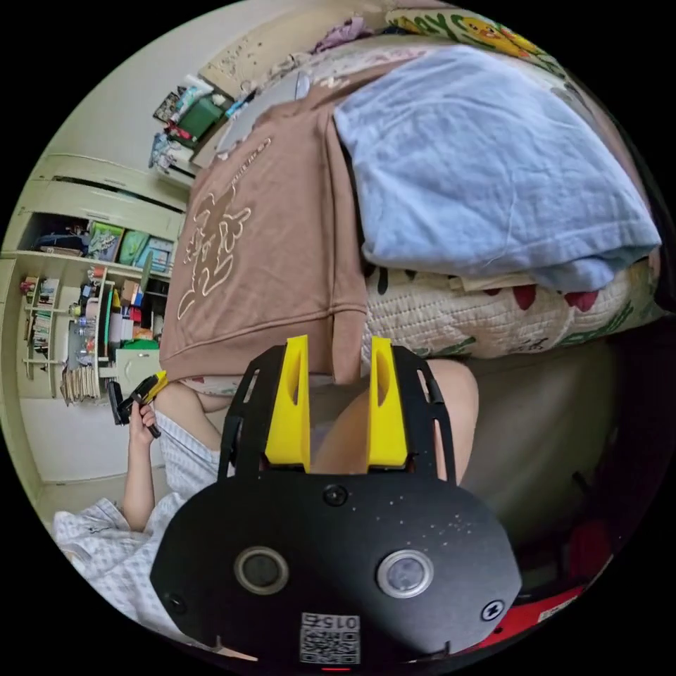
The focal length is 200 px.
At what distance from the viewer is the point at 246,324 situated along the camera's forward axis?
22.9 centimetres

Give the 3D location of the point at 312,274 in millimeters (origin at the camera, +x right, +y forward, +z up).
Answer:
(-28, 195, 69)

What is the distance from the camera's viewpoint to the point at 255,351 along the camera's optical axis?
0.236m

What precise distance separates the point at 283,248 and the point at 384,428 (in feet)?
0.727

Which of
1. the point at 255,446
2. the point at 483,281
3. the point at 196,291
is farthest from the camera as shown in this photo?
the point at 196,291

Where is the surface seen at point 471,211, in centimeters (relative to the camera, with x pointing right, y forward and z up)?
(9.7, 10.9, 9.7)

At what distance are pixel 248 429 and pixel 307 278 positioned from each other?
0.537ft

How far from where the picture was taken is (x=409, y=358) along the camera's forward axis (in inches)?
3.90

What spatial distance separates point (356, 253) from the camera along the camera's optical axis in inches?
6.72

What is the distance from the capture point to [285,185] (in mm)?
229

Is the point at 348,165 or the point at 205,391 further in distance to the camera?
the point at 205,391

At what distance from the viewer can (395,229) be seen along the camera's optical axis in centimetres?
13.3

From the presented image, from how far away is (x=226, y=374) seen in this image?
0.286 metres

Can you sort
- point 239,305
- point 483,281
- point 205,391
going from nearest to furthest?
point 483,281, point 239,305, point 205,391

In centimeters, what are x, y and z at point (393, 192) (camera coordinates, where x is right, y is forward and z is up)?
(4.4, 13.4, 12.3)

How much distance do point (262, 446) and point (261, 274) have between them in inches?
8.48

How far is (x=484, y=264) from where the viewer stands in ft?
0.384

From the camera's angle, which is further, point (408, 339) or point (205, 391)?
point (205, 391)

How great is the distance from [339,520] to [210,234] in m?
0.489

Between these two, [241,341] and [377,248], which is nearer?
[377,248]

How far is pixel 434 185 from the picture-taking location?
117mm

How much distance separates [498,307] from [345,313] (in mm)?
143

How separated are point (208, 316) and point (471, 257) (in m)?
0.347
